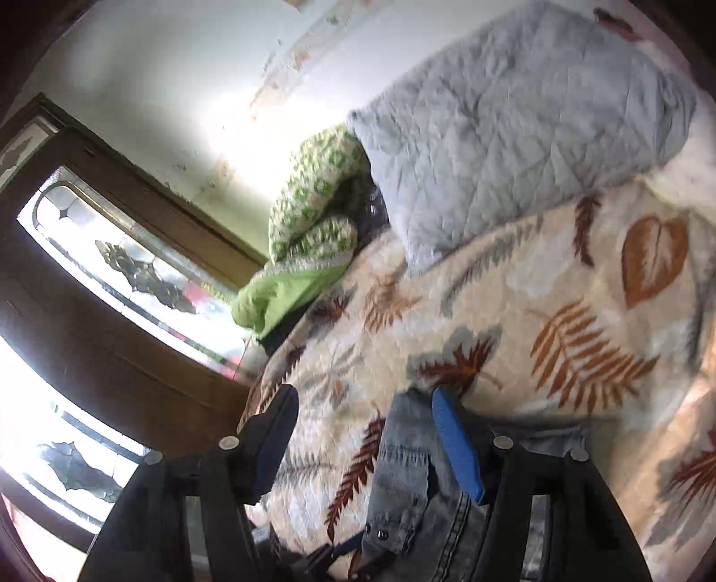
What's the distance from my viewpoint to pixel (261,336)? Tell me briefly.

Relative to the camera, pixel (261,336) sits at a depth of 0.769 metres.

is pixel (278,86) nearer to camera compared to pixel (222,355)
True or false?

True.

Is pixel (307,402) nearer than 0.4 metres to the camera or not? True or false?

False.

